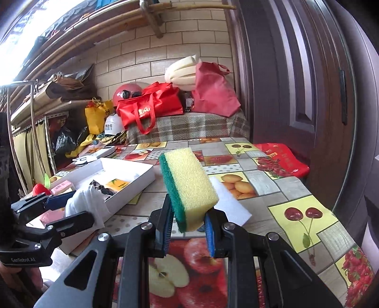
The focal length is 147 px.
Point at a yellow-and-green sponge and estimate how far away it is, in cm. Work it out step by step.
Position in the image: (187, 187)
Edges: (169, 194), (210, 181)
Size in the image = sqrt((210 - 169)^2 + (194 - 181)^2) = 43 px
Physical size ≈ 2.9 cm
Distance = focal length * physical size / size in the image = 147 * 2.9 / 43 = 9.9 cm
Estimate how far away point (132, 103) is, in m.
0.81
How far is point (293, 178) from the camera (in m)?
0.30
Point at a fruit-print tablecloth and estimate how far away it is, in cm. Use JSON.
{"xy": [296, 213], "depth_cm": 20.2}
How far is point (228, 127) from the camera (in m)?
0.76
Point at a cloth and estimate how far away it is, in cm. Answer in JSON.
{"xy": [88, 201], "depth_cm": 11.5}
